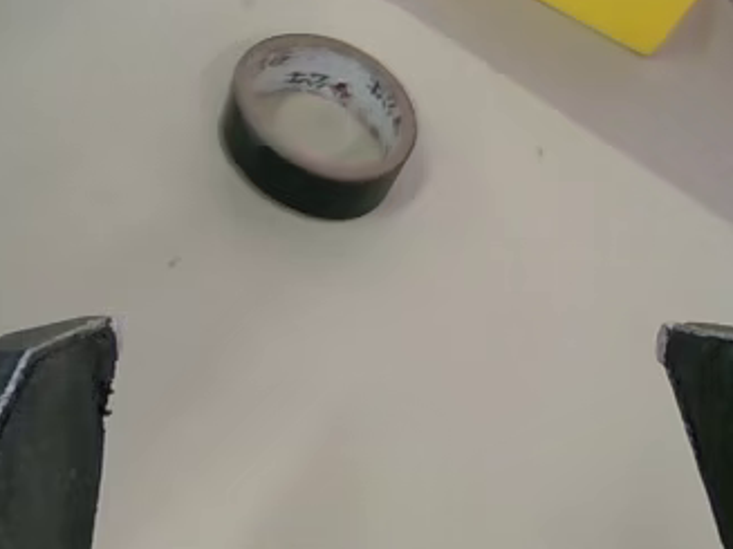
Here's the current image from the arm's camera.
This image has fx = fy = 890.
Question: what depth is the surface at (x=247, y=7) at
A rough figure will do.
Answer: 28 cm

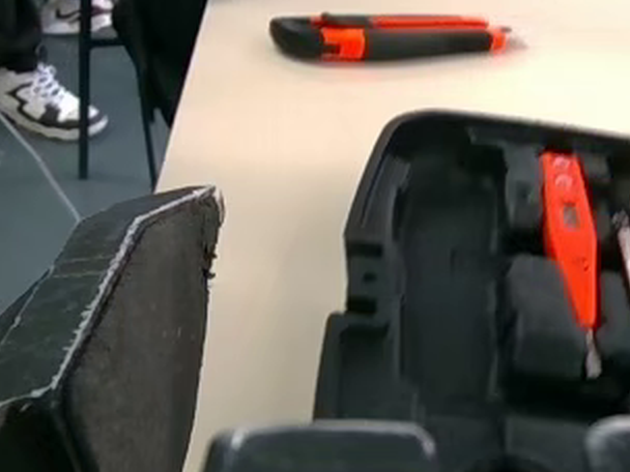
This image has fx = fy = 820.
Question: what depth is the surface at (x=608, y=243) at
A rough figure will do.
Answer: 29 cm

